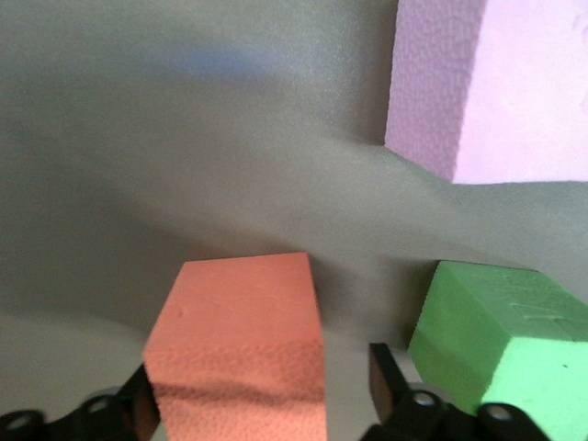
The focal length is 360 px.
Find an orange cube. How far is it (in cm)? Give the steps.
Location: (241, 341)
Opposite edges: (143, 354), (323, 346)
Size in the image = √((323 - 143)² + (354 - 346)²) = 180 px
Real size ≈ 5.7 cm
Depth = focal length × real size / size in the image = 360 × 5.7 / 180 = 11.4 cm
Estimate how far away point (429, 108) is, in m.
0.12
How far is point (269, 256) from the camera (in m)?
0.17
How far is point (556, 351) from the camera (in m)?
0.13
